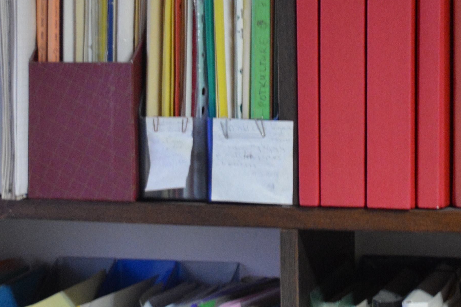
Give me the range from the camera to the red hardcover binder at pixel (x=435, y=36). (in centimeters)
I'd estimate 161.9 cm.

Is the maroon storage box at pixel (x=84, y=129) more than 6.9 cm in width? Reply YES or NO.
YES.

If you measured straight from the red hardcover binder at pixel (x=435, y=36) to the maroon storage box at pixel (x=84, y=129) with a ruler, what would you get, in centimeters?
Approximately 38.3 cm.

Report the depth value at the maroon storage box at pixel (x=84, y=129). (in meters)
Around 1.706 m.

